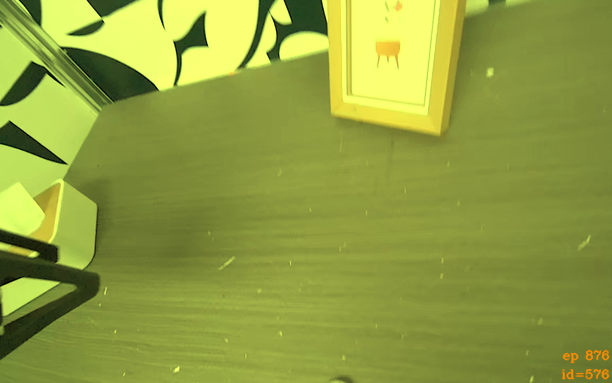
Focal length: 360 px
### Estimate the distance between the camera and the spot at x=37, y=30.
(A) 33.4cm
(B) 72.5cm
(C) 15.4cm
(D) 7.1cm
B

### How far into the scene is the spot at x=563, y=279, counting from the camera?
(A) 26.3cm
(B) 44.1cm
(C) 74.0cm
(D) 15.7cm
A

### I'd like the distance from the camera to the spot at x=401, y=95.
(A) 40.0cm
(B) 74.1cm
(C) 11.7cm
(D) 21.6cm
A

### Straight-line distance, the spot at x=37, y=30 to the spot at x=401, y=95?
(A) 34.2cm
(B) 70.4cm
B

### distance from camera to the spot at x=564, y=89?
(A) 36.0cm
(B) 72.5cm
A

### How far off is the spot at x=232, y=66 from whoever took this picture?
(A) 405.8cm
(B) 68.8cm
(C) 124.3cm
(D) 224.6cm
B

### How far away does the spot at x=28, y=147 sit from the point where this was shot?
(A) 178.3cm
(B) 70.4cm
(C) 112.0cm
B

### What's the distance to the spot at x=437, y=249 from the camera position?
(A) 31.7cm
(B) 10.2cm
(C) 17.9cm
A

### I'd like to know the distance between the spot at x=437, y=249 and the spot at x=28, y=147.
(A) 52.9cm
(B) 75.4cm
B

